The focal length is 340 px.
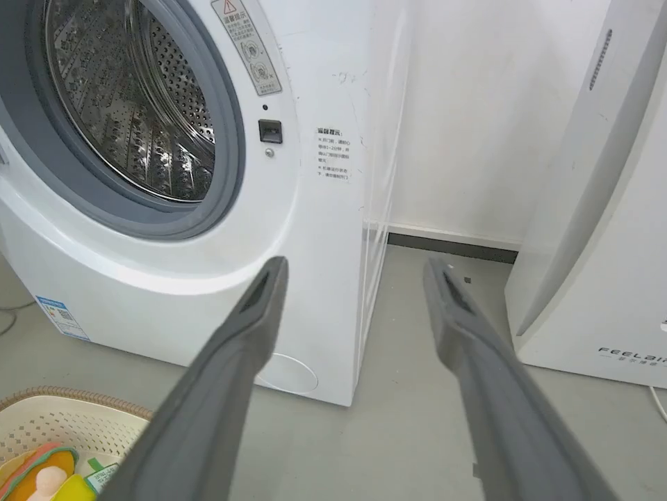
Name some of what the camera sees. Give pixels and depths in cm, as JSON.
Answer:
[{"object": "plush toy", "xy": [42, 478], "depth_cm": 43.7}]

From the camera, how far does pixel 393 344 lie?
72.1cm

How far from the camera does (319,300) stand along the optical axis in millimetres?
435

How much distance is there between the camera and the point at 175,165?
63.0cm

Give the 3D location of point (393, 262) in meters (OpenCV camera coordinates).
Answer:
(0.167, 0.033, 0.943)

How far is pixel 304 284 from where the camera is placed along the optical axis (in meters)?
0.425

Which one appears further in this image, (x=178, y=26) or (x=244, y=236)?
(x=244, y=236)

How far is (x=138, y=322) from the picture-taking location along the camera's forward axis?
0.589 meters

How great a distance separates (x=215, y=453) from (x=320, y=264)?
338 millimetres

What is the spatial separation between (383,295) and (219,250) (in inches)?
19.05

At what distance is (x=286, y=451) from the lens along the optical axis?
21.70 inches

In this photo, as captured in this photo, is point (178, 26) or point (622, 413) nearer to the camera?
point (178, 26)

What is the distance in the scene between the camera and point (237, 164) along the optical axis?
371 millimetres

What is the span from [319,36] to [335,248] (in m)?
0.200

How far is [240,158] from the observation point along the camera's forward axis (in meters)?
0.371

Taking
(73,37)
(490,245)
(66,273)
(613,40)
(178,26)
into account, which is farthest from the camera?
(490,245)

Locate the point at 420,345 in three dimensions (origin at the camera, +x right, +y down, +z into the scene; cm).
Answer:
(18.4, 20.0, 71.7)

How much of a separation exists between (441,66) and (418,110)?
0.100m
